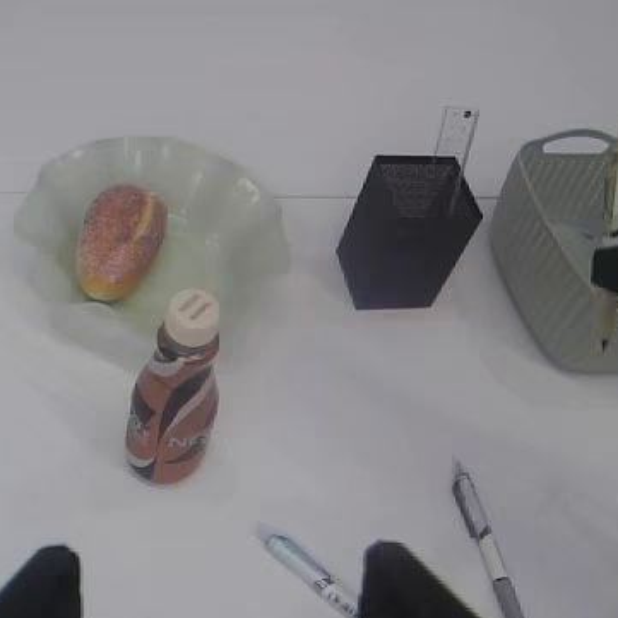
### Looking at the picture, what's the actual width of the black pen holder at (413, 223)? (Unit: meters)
0.093 meters

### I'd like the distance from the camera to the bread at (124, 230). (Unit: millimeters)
654 millimeters

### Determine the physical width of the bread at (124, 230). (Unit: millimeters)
61 millimeters

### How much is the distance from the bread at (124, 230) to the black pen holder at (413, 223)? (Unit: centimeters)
22.1 centimeters

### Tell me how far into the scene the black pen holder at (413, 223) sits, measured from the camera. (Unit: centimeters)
64.1 centimeters

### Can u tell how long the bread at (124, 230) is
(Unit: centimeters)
9.8 centimeters

